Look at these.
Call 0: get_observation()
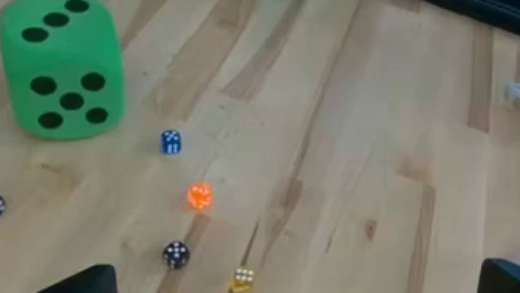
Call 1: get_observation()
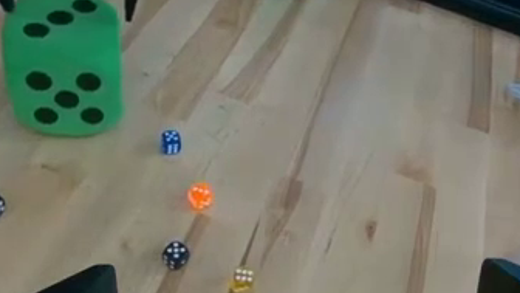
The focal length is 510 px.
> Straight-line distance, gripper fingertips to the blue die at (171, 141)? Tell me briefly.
roughly 303 millimetres
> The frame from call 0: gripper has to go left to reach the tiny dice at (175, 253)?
yes
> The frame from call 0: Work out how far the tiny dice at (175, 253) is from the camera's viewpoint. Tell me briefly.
Close to 335 millimetres.
